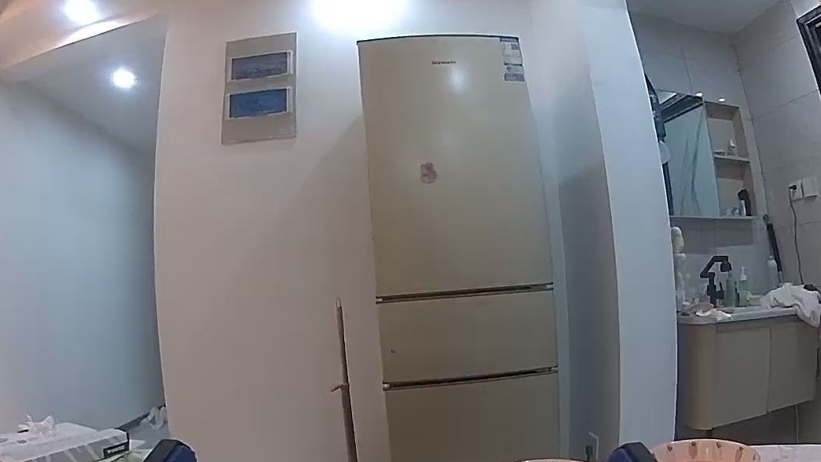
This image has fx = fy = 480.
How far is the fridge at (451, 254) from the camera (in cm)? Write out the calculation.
Actual size ≈ 50.9 cm
Edges: (375, 260), (549, 247)
Size in pixels = √((549 - 375)² + (260 - 247)²) = 174 px
Distance = focal length · actual size / size in pixels = 480 · 50.9 / 174 = 140.4 cm
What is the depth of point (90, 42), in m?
1.889
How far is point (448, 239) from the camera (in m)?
1.355
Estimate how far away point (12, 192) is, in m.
2.131
